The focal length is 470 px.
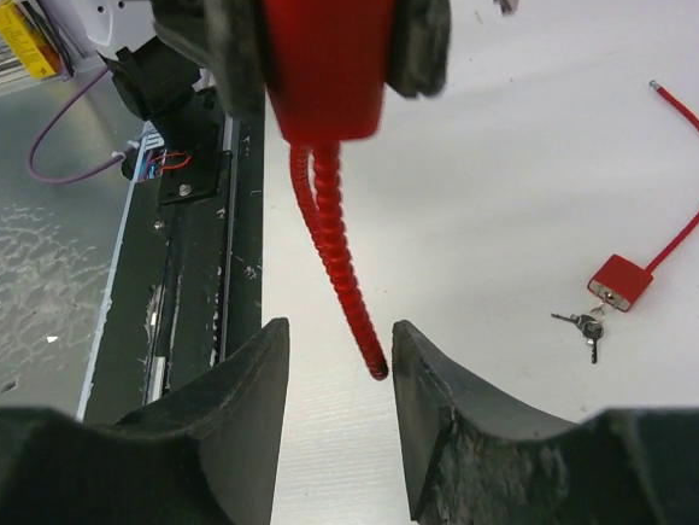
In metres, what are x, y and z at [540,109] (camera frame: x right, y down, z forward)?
(0.197, -0.158, 0.489)

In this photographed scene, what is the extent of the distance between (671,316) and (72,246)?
1.916 feet

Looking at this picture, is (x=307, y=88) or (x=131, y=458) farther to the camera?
(x=307, y=88)

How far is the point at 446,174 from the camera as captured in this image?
469 mm

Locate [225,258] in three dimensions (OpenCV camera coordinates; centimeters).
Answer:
(-12.5, -0.4, 47.7)

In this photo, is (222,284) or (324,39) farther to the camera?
(222,284)

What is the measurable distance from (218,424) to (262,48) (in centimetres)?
5.3

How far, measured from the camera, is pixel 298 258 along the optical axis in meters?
0.452

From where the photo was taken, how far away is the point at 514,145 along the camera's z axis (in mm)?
470

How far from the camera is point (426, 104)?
0.532 meters

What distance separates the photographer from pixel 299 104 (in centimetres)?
7.0

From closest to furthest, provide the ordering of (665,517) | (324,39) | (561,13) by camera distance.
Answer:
(665,517) < (324,39) < (561,13)

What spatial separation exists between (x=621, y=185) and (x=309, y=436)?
0.343 metres

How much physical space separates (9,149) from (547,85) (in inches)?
28.72

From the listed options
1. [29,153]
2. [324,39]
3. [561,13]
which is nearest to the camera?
[324,39]

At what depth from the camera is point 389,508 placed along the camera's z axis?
0.318 meters

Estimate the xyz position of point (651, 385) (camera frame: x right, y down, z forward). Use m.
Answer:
(0.209, 0.085, 0.324)

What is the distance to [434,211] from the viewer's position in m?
0.447

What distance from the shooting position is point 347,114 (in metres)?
0.072

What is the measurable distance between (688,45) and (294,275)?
0.470 meters

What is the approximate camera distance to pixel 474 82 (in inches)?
21.04

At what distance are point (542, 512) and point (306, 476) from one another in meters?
0.330

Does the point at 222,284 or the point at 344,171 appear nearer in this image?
the point at 222,284
